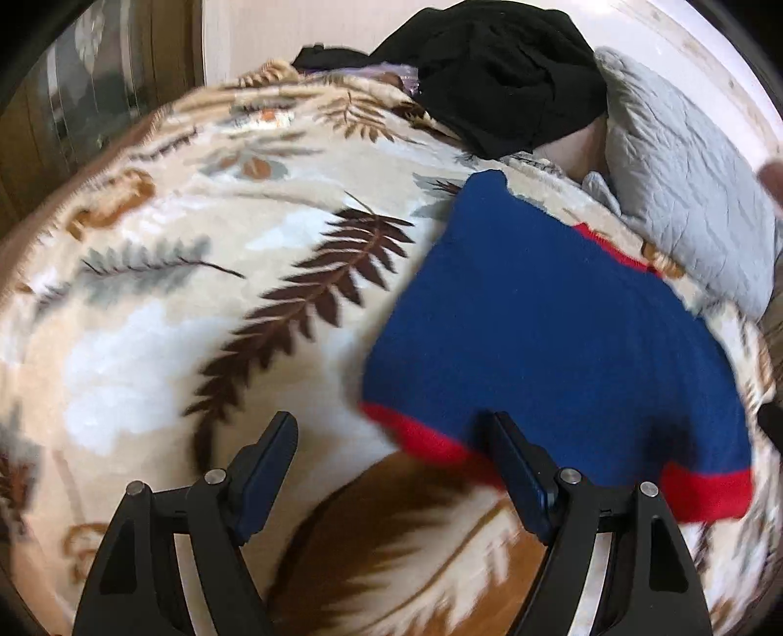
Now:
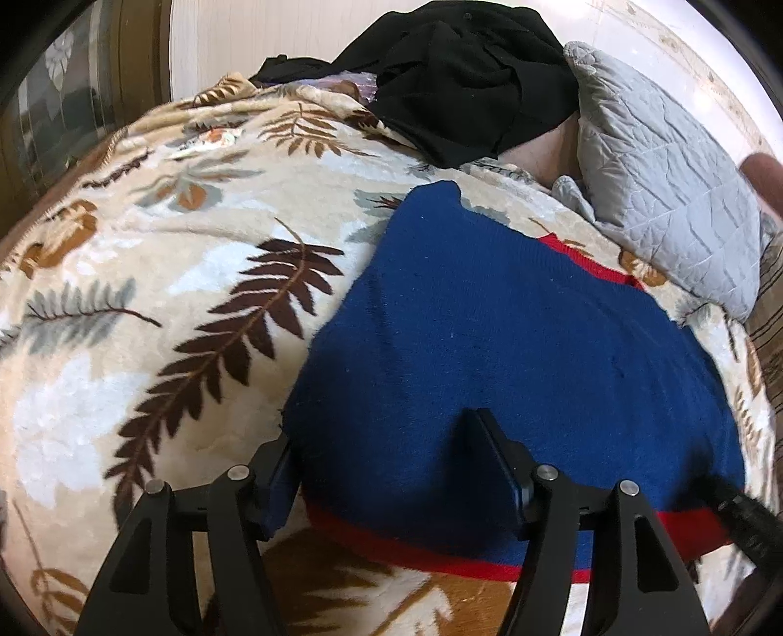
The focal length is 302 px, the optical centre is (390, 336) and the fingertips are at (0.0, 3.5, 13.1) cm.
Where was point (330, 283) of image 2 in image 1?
[403, 249]
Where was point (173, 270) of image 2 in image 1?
[251, 229]
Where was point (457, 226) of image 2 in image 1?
[508, 210]
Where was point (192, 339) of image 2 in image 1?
[279, 288]
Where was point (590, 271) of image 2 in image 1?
[616, 259]
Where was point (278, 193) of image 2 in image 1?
[343, 171]
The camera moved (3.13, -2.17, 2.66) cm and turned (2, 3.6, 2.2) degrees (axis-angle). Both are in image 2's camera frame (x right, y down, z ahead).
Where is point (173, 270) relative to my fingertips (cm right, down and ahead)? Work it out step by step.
Same point in image 1: (251, 229)
Lens distortion: too large to triangulate
Depth ≈ 16.1 cm
Right of the camera ≈ -14.6 cm
Down from the camera ≈ -4.5 cm
Offset = (right, down, depth) - fingertips = (-14.6, -4.5, 16.1) - (0.0, 3.5, 13.1) = (-14.6, -8.0, 3.0) cm
Between the fingers? no
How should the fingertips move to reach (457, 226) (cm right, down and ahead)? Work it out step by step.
Same point in image 1: (508, 210)
Lens distortion: too large to triangulate
Depth ≈ 18.1 cm
Right of the camera ≈ 4.3 cm
Down from the camera ≈ -7.1 cm
Offset = (right, down, depth) - fingertips = (4.3, -7.1, 18.1) - (0.0, 3.5, 13.1) = (4.3, -10.6, 5.0) cm
Between the fingers? no
